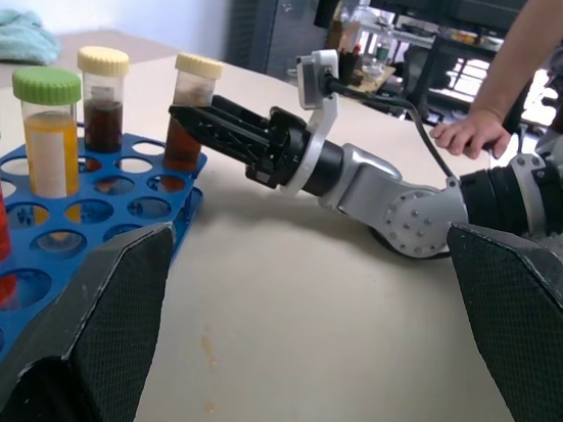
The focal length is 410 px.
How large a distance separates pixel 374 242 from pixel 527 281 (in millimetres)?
275

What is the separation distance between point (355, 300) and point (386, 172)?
0.109 meters

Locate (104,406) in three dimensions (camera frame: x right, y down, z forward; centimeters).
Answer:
(-2.8, 3.1, 6.4)

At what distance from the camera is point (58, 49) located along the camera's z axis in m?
0.644

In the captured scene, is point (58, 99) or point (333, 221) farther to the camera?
point (333, 221)

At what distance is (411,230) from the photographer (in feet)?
1.045

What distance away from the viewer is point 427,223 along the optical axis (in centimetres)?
31.3

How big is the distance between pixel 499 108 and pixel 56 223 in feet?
2.253

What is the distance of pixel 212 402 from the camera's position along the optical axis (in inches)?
7.86

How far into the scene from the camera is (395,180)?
12.77 inches

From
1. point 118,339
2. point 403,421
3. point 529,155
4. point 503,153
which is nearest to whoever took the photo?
point 118,339

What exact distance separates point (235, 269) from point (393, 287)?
11.6 centimetres

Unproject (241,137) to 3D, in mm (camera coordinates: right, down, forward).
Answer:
(-29, -55, 300)

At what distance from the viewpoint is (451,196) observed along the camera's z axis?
30.7 centimetres

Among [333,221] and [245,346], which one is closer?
[245,346]

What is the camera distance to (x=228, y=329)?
0.788ft

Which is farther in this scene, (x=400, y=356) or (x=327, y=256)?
(x=327, y=256)

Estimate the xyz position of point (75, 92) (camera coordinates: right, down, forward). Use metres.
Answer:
(-0.117, -0.067, 0.225)

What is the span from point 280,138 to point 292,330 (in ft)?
0.471

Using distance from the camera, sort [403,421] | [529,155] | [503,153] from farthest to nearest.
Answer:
[503,153] → [529,155] → [403,421]

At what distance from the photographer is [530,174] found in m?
0.292

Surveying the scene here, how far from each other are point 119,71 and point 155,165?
0.072m

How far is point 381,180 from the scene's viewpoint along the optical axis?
0.323 metres
